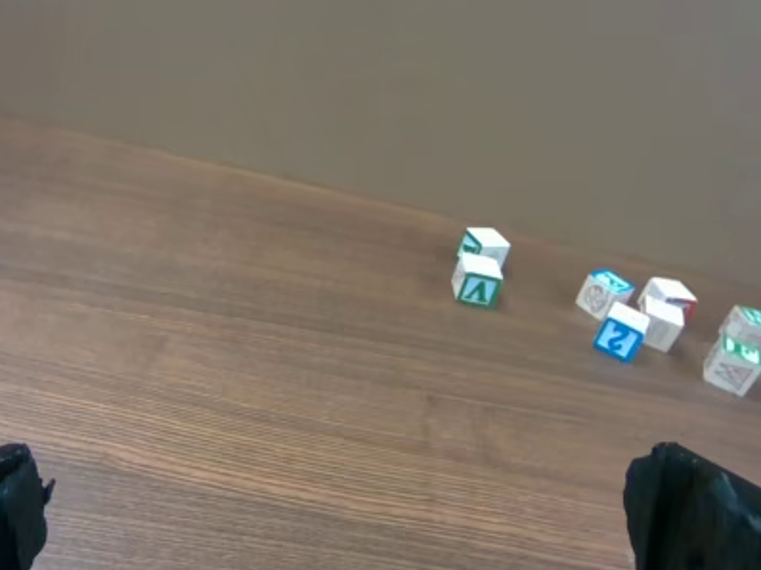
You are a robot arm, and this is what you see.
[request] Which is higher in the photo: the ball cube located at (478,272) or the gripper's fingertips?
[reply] the ball cube located at (478,272)
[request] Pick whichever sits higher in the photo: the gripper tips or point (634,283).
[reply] point (634,283)
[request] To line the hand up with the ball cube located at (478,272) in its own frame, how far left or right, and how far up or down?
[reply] 4.1 inches to the right / 6.0 inches down
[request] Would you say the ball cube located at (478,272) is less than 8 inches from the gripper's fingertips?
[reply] no
